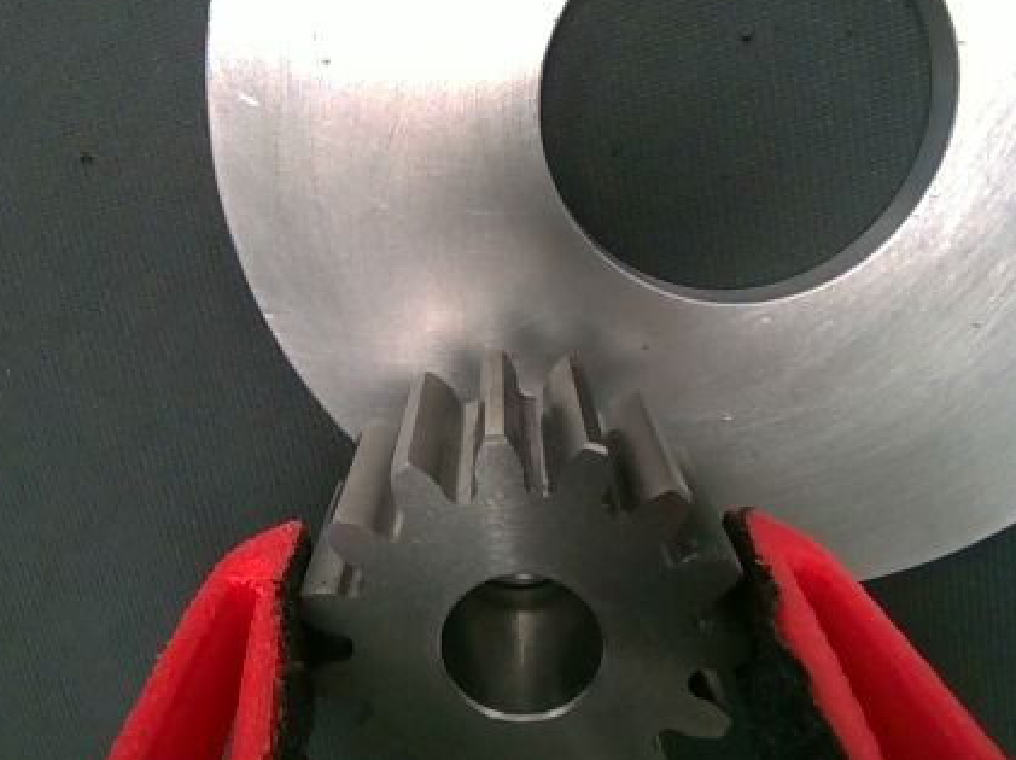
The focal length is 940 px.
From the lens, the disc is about 12.2cm away.
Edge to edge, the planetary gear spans 3.8cm.
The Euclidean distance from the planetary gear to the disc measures 5.5cm.
